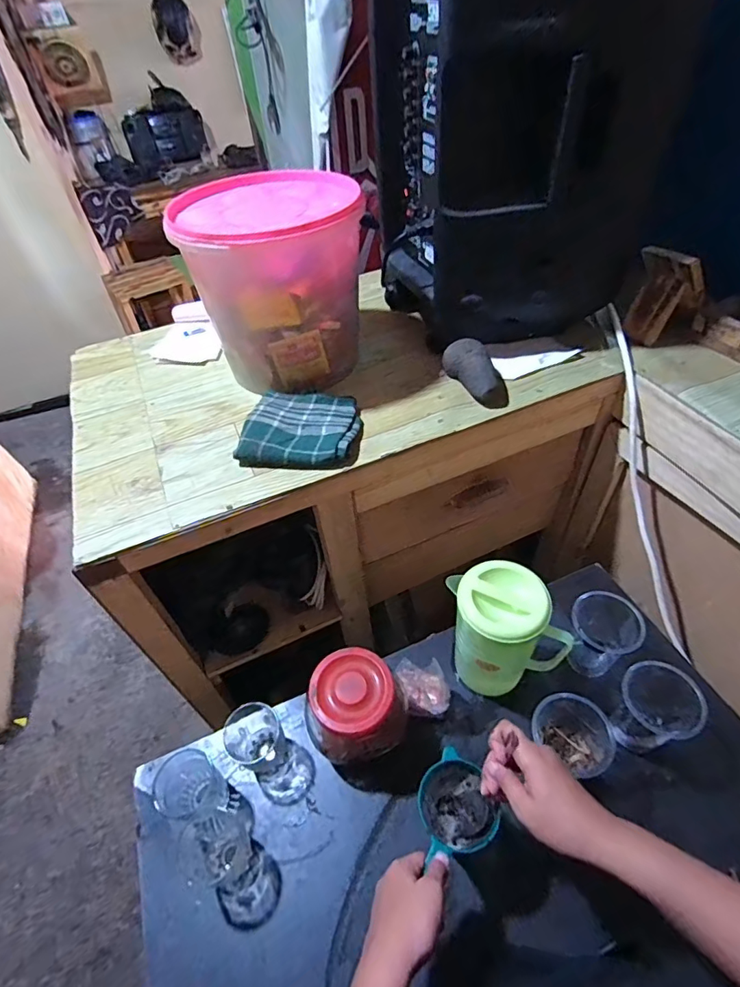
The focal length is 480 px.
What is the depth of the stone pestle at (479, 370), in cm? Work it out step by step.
Opposite edges: (457, 340), (497, 410)
True span ~ 11.7 cm
Span in the image = sqrt((497 - 457)**2 + (410 - 340)**2) = 81 px
Distance = focal length * true span / span in the image = 480 * 11.7 / 81 = 69.3 cm
